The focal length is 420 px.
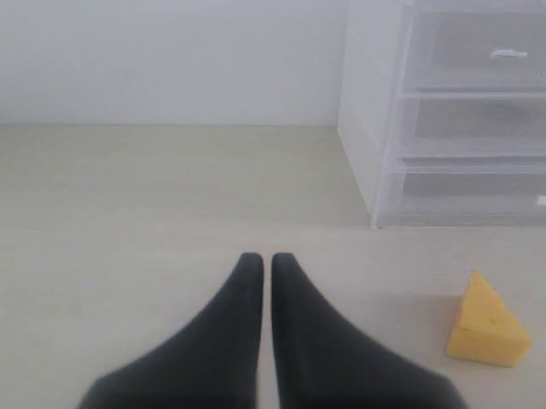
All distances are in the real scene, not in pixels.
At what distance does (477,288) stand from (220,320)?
0.323m

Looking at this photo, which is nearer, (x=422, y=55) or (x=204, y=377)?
(x=204, y=377)

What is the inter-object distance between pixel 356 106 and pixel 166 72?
29.9 centimetres

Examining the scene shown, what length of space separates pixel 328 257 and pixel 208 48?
382mm

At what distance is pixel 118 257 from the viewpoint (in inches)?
16.56

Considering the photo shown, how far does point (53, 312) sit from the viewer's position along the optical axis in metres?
0.359

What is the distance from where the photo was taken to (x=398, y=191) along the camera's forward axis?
0.447 metres

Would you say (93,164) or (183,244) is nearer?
(183,244)

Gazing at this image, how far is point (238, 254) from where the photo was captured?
0.424 metres

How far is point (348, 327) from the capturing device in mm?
73

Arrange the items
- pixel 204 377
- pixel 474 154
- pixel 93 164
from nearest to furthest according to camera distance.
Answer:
pixel 204 377 < pixel 474 154 < pixel 93 164

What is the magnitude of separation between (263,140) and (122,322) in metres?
0.380

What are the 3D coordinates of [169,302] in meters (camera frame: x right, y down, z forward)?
(-0.089, 0.102, 0.369)

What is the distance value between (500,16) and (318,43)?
313 millimetres

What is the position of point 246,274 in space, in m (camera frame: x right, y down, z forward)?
(-0.006, 0.021, 0.098)

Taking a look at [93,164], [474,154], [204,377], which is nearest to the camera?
[204,377]

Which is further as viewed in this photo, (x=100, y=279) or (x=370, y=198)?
(x=370, y=198)

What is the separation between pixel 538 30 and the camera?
36.3 cm

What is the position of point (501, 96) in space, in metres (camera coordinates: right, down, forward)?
(0.214, -0.083, 0.395)

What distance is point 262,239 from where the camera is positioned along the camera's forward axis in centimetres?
44.3

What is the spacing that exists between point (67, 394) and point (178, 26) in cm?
49.6

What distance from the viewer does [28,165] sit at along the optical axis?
59.0cm

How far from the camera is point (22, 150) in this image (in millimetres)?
633
